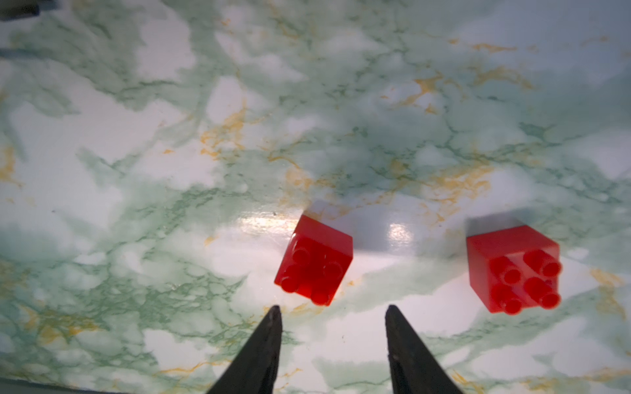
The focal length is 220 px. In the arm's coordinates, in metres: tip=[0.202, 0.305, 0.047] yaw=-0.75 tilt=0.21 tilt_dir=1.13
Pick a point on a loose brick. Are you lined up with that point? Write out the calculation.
Loose brick: pixel (314, 259)
Where the gripper would land: (330, 297)
Gap right in the image ~ -0.008 m
Gap up in the image ~ 0.017 m
Image right, in the arm's axes = (cos(yaw), sin(yaw)) = (cos(-0.75), sin(-0.75)) = (0.732, -0.682)
Image up, in the arm's axes = (-sin(yaw), cos(yaw)) = (0.682, 0.732)
Move = gap right * image right + gap up * image up = -0.008 * (0.732, -0.682) + 0.017 * (0.682, 0.732) = (0.006, 0.018) m
Target = tip + move = (0.202, 0.305) + (0.006, 0.018) = (0.208, 0.323) m
Length of the move = sqrt(0.006**2 + 0.018**2) = 0.019 m
Lined up (within 0.02 m)? 0.019 < 0.02, so yes
